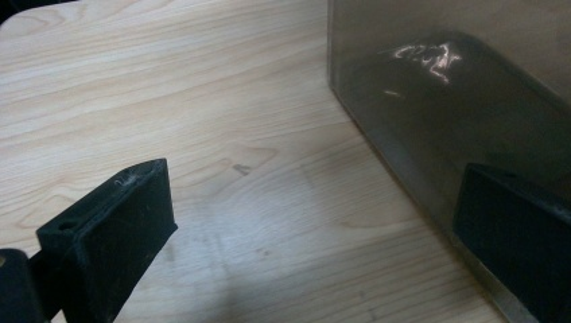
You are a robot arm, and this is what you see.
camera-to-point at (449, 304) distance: 121mm
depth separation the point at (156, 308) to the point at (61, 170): 37mm
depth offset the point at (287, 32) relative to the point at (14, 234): 81mm
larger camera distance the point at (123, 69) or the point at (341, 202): the point at (123, 69)
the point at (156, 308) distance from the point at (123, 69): 160mm
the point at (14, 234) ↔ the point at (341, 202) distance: 159mm
